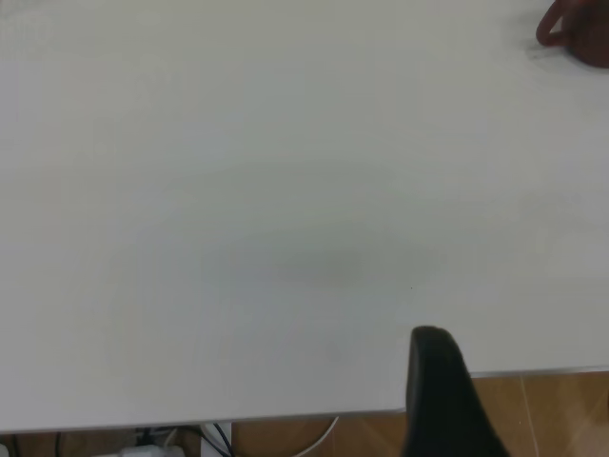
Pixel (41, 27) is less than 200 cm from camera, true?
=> yes
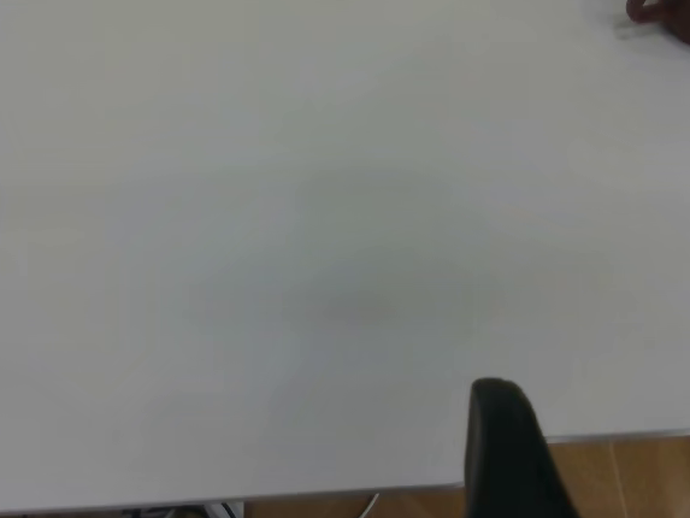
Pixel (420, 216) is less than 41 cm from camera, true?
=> no
